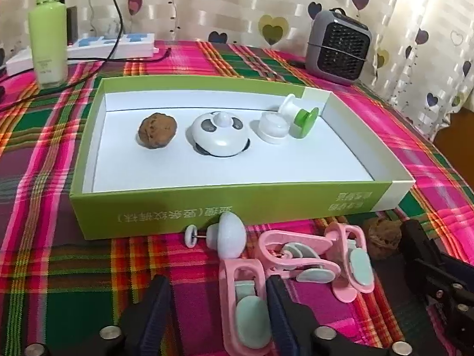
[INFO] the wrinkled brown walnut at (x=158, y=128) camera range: 177 millimetres
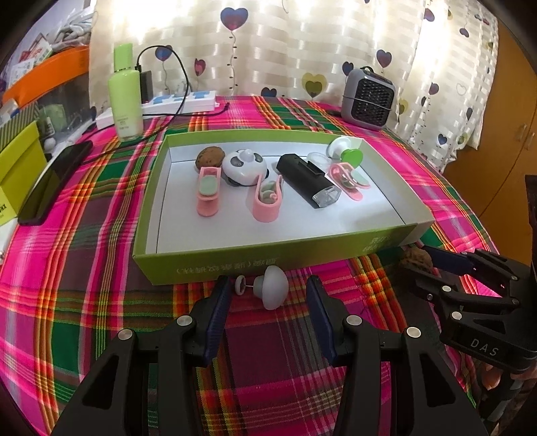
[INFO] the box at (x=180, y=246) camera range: 139 millimetres
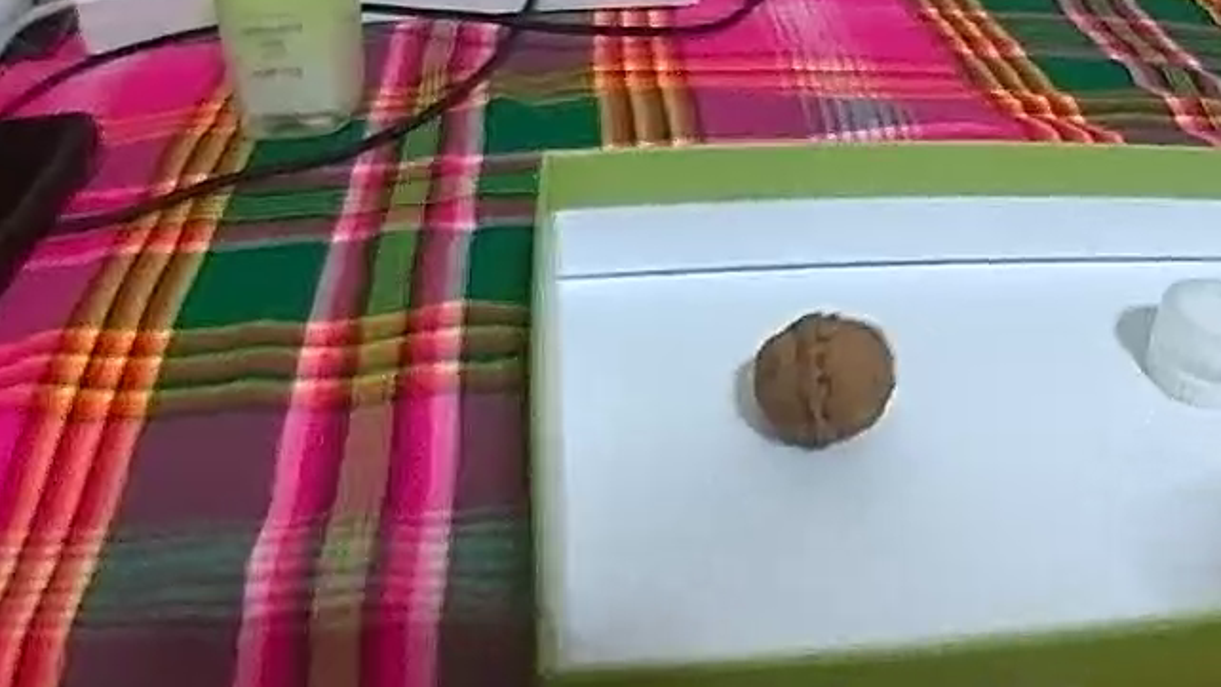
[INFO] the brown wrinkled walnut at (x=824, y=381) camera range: 226 millimetres
